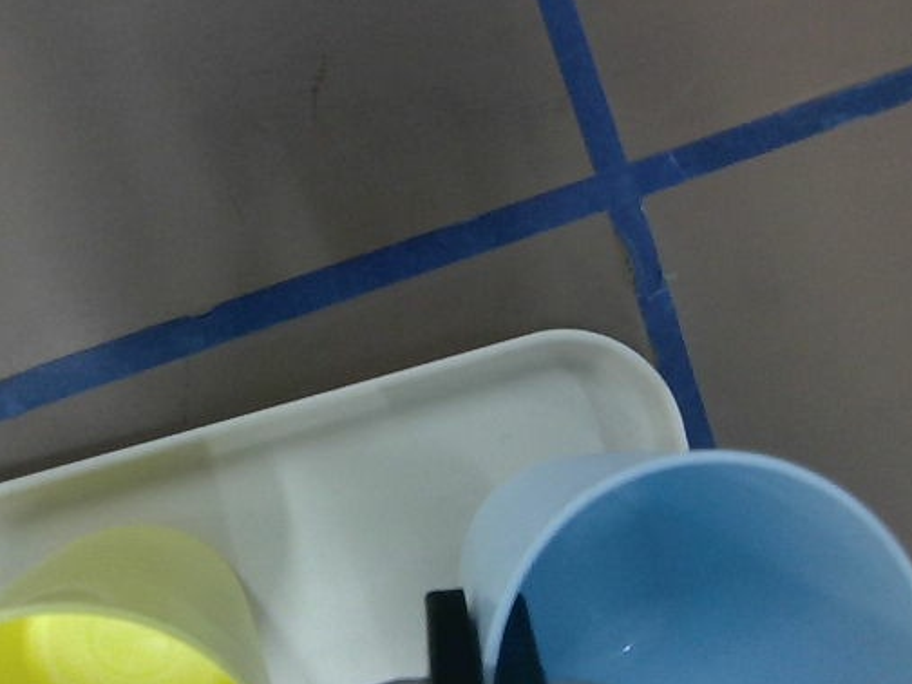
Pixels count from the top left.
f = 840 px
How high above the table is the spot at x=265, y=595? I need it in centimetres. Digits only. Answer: 0.0
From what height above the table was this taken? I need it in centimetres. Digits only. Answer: 22.5
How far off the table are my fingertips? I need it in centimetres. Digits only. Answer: 7.3
